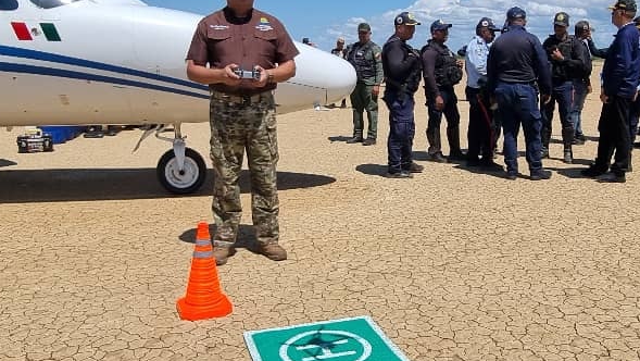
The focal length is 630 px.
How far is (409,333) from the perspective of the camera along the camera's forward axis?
374 cm

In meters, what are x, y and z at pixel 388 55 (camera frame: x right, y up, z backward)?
(0.93, 1.68, -8.41)

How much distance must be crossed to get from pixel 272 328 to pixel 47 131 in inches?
338

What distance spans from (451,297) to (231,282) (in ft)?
5.16

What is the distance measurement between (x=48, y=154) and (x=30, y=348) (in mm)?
7978

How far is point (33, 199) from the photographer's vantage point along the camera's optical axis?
7501 mm

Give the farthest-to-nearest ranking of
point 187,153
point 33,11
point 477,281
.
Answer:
1. point 187,153
2. point 33,11
3. point 477,281

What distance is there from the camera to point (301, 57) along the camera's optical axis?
674cm

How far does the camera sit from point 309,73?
670 cm

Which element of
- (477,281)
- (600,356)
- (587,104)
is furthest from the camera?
(587,104)

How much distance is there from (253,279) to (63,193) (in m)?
4.10

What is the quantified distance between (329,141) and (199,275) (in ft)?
27.5

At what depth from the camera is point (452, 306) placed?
4.11m

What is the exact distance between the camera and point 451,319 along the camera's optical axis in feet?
12.8

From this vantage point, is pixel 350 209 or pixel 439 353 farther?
pixel 350 209

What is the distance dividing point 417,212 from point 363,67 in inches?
214

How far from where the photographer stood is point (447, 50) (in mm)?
9135

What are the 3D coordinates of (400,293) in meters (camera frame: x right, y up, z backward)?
(0.56, -0.77, -4.35)

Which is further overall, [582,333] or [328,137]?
[328,137]

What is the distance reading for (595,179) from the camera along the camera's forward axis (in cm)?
803

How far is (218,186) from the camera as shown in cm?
508

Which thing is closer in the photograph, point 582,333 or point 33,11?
point 582,333

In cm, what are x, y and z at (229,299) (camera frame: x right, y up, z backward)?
(-60, -79, -432)
